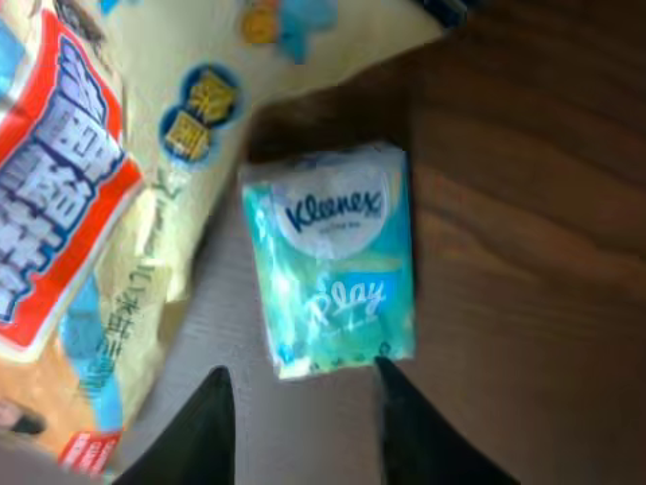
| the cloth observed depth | Can't see any cloth |
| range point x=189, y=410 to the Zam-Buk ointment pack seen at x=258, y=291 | Not visible |
| range to the snack bag seen at x=41, y=229 | 0.11 meters |
| point x=596, y=167 to the Kleenex pack seen at x=334, y=275 straight line | 0.11 meters |
| point x=555, y=128 camera distance | 0.16 meters |
